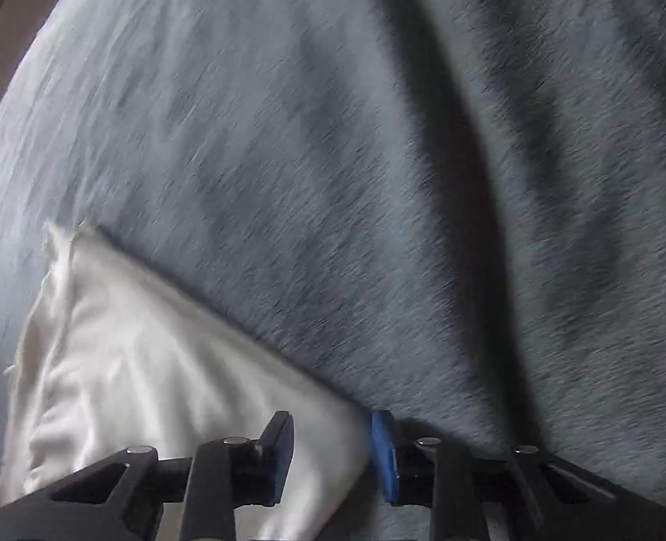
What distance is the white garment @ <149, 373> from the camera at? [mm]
210 mm
